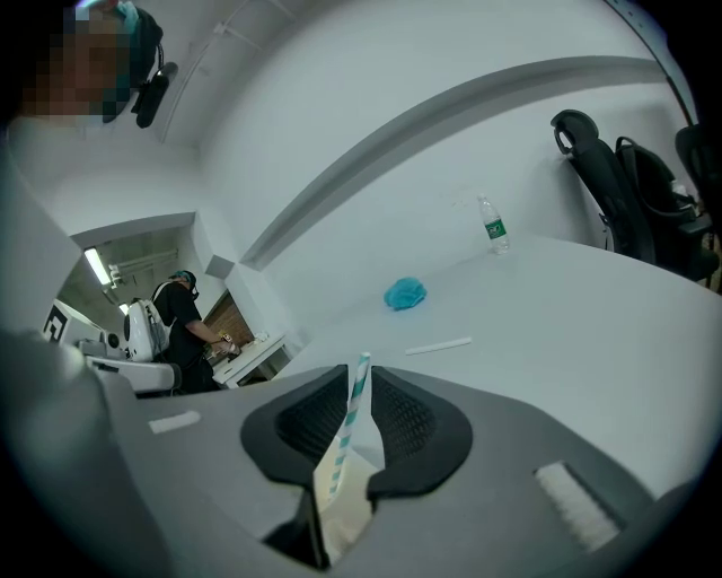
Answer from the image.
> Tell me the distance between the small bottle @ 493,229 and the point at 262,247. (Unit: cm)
around 159.2 cm
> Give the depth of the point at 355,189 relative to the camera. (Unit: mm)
around 925 mm
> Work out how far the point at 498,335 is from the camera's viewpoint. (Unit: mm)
around 230 mm
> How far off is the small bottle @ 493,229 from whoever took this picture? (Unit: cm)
around 49.8 cm
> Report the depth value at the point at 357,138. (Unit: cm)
around 69.1 cm
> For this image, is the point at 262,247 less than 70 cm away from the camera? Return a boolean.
false
